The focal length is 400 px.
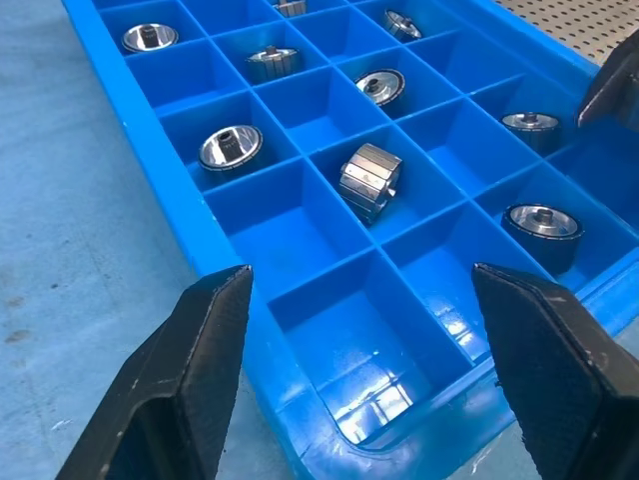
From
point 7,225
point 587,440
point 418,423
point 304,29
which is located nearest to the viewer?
point 587,440

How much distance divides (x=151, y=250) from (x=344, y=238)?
0.099m

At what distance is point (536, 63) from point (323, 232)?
165 millimetres

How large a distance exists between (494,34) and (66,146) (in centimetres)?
27.7

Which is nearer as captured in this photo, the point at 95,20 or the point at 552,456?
the point at 552,456

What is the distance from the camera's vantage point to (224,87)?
238mm

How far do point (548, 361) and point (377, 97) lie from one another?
19.3cm

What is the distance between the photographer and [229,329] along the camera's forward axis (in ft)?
0.275

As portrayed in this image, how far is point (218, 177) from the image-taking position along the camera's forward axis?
0.635 ft

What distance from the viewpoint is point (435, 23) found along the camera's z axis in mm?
273

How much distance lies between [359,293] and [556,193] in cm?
11.3

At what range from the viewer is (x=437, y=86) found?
0.230m

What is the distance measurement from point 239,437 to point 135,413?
0.337 feet

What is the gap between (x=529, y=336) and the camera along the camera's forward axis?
76mm

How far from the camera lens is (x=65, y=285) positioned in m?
0.188

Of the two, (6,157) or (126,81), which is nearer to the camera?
(126,81)

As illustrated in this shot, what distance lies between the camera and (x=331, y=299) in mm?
173

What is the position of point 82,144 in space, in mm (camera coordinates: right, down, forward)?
(-148, -62, 240)

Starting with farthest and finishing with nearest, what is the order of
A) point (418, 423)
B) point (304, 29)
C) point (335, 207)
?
1. point (304, 29)
2. point (335, 207)
3. point (418, 423)

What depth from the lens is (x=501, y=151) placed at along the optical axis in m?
0.213

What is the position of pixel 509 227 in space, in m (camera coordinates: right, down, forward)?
(0.092, -0.008, 0.189)

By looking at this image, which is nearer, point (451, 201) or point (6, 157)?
point (451, 201)

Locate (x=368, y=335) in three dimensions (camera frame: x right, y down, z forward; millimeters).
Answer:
(21, 40, 172)
